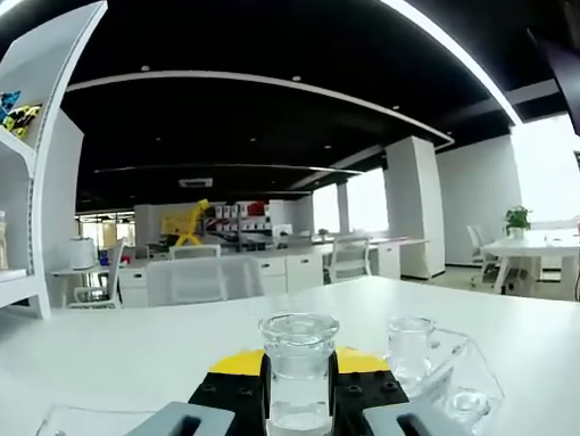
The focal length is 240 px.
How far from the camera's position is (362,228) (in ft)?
17.59

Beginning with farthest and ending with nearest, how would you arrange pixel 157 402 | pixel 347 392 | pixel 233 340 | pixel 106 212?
1. pixel 106 212
2. pixel 233 340
3. pixel 157 402
4. pixel 347 392

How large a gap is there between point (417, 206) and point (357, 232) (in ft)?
5.84

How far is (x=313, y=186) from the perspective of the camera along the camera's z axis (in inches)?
218.76

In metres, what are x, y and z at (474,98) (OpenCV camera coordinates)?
(2.736, -1.854, 2.475)

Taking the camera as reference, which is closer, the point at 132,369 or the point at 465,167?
the point at 132,369

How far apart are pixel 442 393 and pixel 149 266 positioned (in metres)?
0.91

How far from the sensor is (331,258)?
2.43m

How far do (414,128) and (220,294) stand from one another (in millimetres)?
4135

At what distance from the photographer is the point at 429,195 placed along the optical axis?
3.70 metres

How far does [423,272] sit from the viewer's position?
3.51 meters

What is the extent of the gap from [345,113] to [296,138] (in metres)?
1.07

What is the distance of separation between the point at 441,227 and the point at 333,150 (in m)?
2.58

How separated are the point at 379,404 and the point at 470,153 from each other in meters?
5.36

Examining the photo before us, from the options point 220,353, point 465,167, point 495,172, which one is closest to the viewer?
point 220,353

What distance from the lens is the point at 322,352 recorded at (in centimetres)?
8.7

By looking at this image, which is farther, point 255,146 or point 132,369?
point 255,146

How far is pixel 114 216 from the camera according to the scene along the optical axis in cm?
458.6

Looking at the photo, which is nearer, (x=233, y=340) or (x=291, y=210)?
(x=233, y=340)

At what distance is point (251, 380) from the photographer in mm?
72

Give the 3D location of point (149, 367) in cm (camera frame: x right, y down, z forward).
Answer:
(-25.6, 26.1, 31.4)

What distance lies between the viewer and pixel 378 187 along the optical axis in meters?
5.04

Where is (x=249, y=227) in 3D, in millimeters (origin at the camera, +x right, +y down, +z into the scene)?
(-881, 194, 5201)
